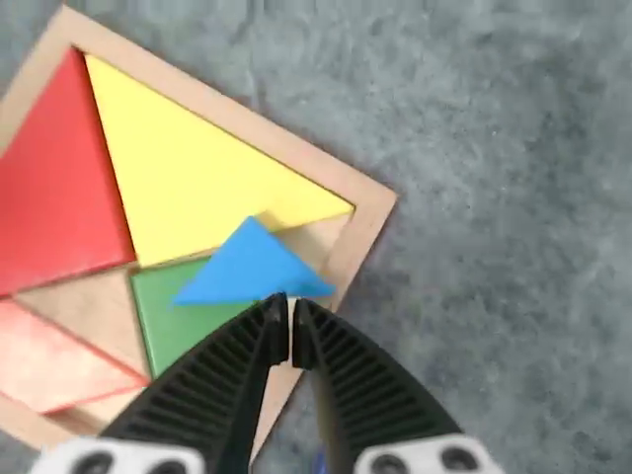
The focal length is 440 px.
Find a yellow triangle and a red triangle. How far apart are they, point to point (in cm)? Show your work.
Yellow triangle: at (192, 182), depth ≈ 13.7 cm
Red triangle: at (51, 372), depth ≈ 13.2 cm
Offset in the image plane ≈ 7.0 cm
Depth offset = 13.7 - 13.2 = 0.5 cm
Distance = √(offset in the image plane² + depth offset²) = √(7.0² + 0.5²) = 7.0 cm
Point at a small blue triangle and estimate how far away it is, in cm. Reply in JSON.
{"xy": [253, 267], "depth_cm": 13.1}
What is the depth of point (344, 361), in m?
0.102
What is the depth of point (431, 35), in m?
0.154
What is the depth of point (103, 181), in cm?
13.5
